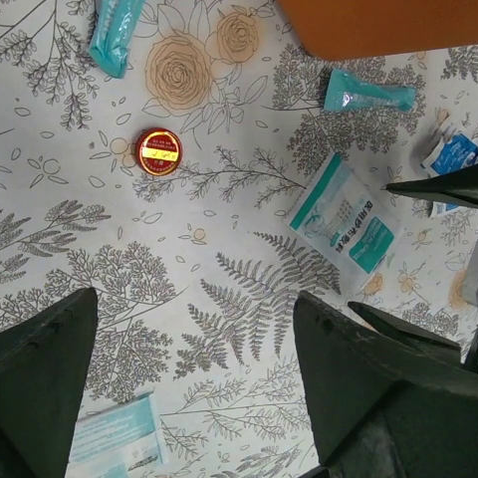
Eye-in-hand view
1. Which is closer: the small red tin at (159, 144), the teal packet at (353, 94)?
In the depth comparison of the small red tin at (159, 144) and the teal packet at (353, 94), the closer one is the small red tin.
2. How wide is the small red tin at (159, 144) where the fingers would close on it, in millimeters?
The real-world width of the small red tin at (159, 144) is close to 25 mm.
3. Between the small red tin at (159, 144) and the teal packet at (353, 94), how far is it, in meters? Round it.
The distance separating the teal packet at (353, 94) and the small red tin at (159, 144) is roughly 0.13 m.
